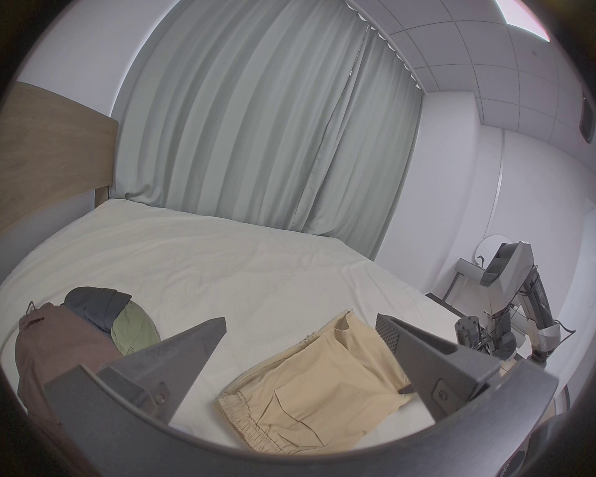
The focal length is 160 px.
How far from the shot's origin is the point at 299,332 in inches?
14.64

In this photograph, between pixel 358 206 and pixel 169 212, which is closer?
pixel 169 212

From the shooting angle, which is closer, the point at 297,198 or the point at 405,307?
the point at 405,307

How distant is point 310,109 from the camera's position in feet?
3.427

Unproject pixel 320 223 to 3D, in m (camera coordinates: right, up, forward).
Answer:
(0.216, 0.152, 1.522)

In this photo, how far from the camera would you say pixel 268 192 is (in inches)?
46.92

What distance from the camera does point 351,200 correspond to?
1.580m

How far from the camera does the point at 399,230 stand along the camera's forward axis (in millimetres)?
1925

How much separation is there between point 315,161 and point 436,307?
1.364 meters

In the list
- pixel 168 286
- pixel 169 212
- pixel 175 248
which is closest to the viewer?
pixel 168 286

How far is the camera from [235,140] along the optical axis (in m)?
0.933

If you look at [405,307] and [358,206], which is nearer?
[405,307]

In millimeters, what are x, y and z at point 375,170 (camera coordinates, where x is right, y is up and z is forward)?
(854, 759, 1585)

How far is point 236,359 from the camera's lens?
9.89 inches

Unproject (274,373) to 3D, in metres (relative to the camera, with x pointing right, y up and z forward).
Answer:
(-0.039, -0.225, 0.219)

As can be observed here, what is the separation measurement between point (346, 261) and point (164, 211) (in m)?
1.209

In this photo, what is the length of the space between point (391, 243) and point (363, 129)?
1.452m

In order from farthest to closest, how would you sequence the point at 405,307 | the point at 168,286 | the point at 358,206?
the point at 358,206, the point at 405,307, the point at 168,286

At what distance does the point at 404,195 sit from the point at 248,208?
1.944 metres

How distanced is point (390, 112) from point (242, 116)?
1.594 metres

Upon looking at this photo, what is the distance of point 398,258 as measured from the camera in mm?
1929

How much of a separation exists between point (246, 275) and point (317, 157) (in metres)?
1.112

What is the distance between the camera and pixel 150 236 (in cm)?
49.9
